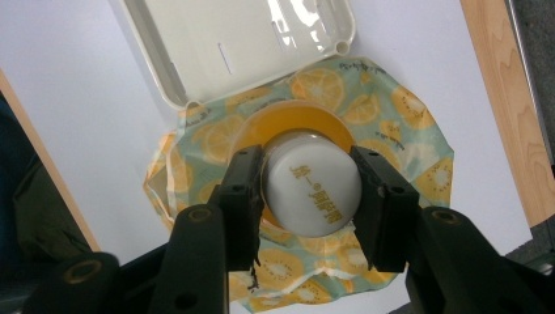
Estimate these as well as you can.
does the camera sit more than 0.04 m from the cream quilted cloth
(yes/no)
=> I can't tell, because I don't see any cream quilted cloth.
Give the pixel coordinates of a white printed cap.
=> (314, 192)
